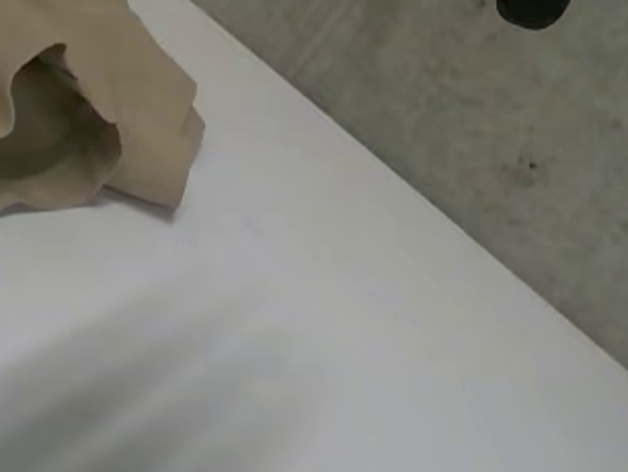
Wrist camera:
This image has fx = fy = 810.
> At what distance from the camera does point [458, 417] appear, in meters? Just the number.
0.465
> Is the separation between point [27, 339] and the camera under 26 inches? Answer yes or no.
yes
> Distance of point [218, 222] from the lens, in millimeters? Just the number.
468
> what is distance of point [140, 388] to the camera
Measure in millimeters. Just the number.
332
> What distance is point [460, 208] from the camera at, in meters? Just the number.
0.707
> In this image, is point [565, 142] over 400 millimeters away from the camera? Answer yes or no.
yes
